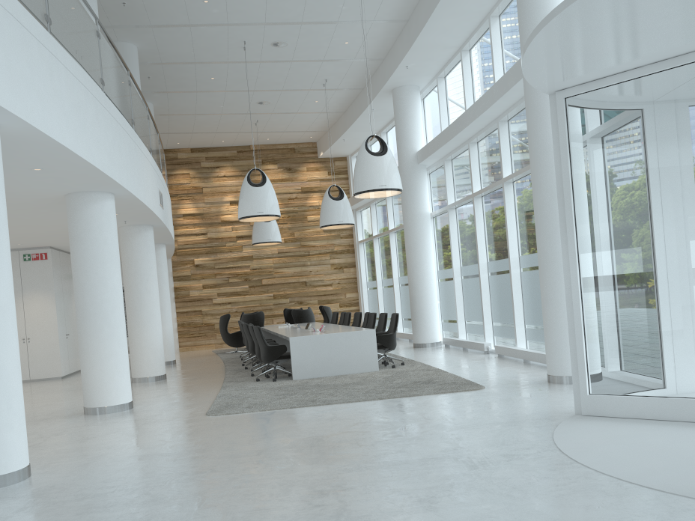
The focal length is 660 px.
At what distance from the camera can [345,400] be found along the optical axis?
27.5 ft

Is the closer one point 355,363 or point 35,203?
point 35,203

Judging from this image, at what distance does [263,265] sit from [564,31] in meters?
18.0

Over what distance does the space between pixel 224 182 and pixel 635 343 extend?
59.0 ft

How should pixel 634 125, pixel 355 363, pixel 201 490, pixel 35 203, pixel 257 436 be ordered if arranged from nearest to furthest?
pixel 201 490 < pixel 634 125 < pixel 257 436 < pixel 35 203 < pixel 355 363

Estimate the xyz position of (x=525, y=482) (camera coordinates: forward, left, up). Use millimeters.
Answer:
(4347, -1185, -1479)

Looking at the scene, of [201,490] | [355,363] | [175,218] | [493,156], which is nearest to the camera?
[201,490]

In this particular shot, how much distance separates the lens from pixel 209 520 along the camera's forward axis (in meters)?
4.09

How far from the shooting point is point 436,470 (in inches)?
190

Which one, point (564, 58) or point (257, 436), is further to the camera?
point (257, 436)

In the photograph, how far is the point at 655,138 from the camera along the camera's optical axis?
5902 mm

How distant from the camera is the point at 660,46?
17.9 ft

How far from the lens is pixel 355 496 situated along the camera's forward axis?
14.2ft

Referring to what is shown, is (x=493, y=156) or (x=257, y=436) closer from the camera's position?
(x=257, y=436)

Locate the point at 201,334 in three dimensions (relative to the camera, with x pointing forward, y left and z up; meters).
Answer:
(21.88, 4.86, -2.45)

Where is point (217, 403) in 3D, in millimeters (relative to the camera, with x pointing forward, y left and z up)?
(9082, 1801, -1986)

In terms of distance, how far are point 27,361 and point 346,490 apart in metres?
13.0

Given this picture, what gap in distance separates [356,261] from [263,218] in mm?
9368

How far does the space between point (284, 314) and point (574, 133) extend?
1530 cm

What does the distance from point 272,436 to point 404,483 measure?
2369mm

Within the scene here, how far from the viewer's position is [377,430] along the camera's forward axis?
6425 millimetres

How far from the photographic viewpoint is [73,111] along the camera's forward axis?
7.18 metres

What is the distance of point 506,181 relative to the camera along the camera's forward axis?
465 inches
